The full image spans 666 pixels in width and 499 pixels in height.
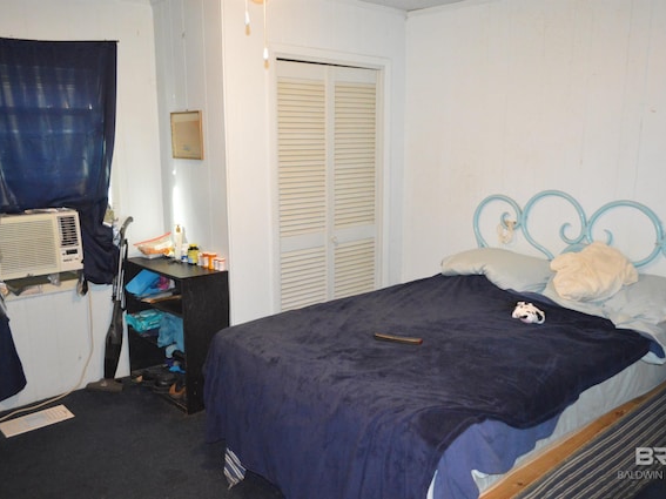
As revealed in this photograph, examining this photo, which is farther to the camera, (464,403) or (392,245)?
(392,245)

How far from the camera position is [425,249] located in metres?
4.33

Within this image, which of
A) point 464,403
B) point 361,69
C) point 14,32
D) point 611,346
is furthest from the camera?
point 361,69

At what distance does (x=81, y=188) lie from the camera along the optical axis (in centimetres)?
365

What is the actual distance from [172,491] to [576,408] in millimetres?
1878

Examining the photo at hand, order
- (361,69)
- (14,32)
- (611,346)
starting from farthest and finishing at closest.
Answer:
(361,69)
(14,32)
(611,346)

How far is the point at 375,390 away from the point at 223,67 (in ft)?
6.90

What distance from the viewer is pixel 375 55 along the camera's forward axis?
4091mm

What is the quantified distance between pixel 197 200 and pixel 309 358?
164 cm

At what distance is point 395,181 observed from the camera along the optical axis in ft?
14.4

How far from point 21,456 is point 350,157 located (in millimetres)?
2688

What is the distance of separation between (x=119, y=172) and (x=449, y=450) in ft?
9.51

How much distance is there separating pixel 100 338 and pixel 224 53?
204cm

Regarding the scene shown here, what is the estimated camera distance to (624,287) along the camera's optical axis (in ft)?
9.86

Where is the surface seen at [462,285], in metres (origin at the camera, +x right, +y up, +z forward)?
(0.79, -0.22, 3.54)

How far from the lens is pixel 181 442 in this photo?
320 centimetres

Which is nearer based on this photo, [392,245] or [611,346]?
[611,346]

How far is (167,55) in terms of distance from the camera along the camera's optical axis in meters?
3.79

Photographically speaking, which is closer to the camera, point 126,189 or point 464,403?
point 464,403

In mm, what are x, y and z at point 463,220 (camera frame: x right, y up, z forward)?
(912, 205, 4058)

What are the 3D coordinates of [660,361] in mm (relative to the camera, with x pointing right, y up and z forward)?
(1571, -535, 2773)

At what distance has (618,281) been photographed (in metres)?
2.97

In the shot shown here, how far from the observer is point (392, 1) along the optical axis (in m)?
3.95
